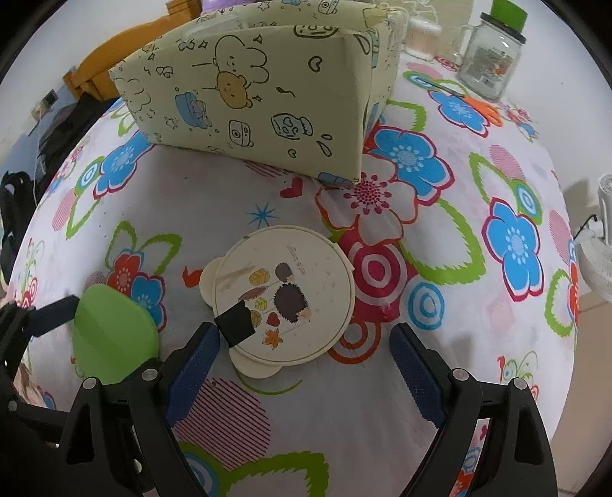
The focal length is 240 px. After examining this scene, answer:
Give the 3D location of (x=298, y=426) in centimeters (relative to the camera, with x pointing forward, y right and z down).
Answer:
(10.0, -0.3, 8.5)

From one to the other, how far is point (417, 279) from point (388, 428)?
3.38 inches

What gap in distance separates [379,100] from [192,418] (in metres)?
0.23

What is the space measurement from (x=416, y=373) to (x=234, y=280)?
9.8cm

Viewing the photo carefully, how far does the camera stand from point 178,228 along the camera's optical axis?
0.14 m

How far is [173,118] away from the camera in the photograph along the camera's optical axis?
0.12m

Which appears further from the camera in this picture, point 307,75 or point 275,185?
point 275,185

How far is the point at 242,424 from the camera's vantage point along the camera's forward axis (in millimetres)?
101

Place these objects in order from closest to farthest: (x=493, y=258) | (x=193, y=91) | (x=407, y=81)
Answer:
1. (x=193, y=91)
2. (x=493, y=258)
3. (x=407, y=81)

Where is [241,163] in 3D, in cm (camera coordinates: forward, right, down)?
(15.7, -4.6, -7.2)

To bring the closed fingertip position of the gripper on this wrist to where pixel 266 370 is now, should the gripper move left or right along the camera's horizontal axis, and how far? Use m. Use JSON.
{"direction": "left", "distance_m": 0.019}

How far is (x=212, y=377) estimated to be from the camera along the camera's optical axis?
0.361ft

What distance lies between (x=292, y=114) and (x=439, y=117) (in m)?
0.18

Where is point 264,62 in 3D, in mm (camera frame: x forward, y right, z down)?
(72, -17, -85)

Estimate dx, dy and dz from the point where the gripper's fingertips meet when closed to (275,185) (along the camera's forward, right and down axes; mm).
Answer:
(19, -20, -86)

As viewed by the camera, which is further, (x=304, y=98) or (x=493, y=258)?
(x=493, y=258)

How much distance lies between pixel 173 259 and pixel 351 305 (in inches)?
4.38

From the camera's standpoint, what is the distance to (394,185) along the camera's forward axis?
14.6cm

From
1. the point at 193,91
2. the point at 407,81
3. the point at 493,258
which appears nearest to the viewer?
the point at 193,91

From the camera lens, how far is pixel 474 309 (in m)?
0.12

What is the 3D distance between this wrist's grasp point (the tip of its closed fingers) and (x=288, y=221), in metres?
0.06

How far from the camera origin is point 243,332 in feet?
0.36

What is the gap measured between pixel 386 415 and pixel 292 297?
3.22 inches

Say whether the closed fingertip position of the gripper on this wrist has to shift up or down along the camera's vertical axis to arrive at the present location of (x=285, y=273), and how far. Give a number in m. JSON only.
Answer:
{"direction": "up", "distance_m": 0.031}

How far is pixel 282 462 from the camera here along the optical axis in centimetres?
9.2

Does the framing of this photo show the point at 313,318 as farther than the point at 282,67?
Yes

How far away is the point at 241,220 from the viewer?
141 mm
